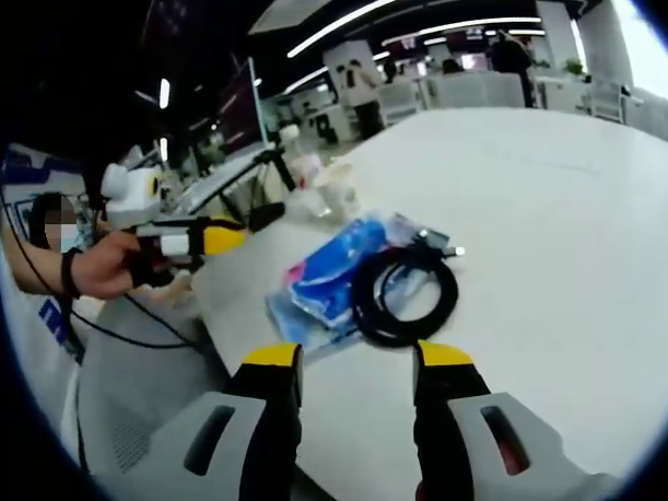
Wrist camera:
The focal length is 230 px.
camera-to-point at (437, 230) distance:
280 millimeters
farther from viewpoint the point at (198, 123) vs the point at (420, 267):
the point at (198, 123)
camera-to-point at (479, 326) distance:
165 millimeters
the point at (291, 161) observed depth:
376 millimeters
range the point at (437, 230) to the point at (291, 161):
263 millimeters
